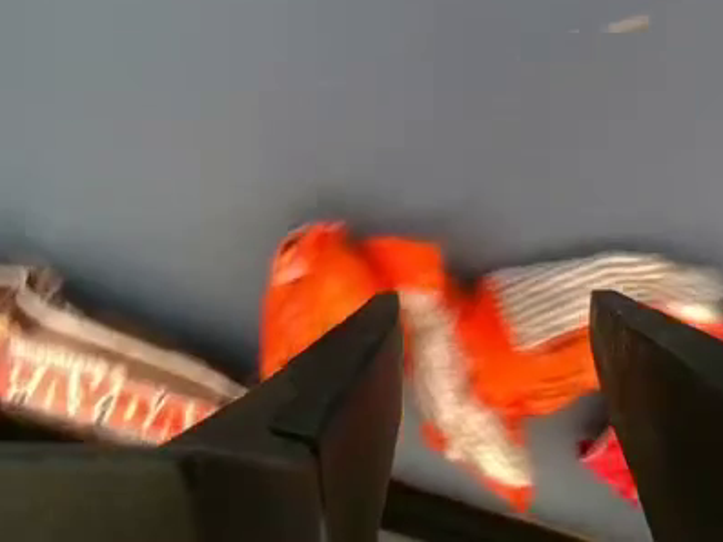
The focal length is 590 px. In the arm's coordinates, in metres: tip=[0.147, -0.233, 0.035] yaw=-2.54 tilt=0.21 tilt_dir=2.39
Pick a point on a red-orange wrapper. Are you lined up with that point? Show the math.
Red-orange wrapper: pixel (452, 333)
Where the gripper would land: (472, 210)
Gap right in the image ≈ -0.006 m
Gap up in the image ≈ -0.025 m
Image right, in the arm's axes = (cos(yaw), sin(yaw)) = (cos(-2.54), sin(-2.54)) = (-0.824, -0.566)
Image up, in the arm's axes = (-sin(yaw), cos(yaw)) = (0.566, -0.824)
Move = gap right · image right + gap up · image up = -0.006 · (-0.824, -0.566) + (-0.025) · (0.566, -0.824) = (-0.009, 0.024) m
Target = tip + move = (0.147, -0.233) + (-0.009, 0.024) = (0.138, -0.209) m
Length of the move = √((-0.009)² + 0.024²) = 0.026 m
Lined up (within 0.02 m)? 0.026 ≥ 0.02, so no
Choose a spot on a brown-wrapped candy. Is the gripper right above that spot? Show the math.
Brown-wrapped candy: pixel (53, 368)
Where the gripper would land: (472, 210)
Gap right in the image ≈ -0.105 m
Gap up in the image ≈ -0.035 m
Image right, in the arm's axes = (cos(yaw), sin(yaw)) = (cos(-2.54), sin(-2.54)) = (-0.824, -0.566)
Image up, in the arm's axes = (-sin(yaw), cos(yaw)) = (0.566, -0.824)
Move = gap right · image right + gap up · image up = -0.105 · (-0.824, -0.566) + (-0.035) · (0.566, -0.824) = (0.067, 0.088) m
Target = tip + move = (0.147, -0.233) + (0.067, 0.088) = (0.214, -0.145) m
Length of the move = √(0.067² + 0.088²) = 0.111 m
Lined up (within 0.02 m)? 0.111 ≥ 0.02, so no
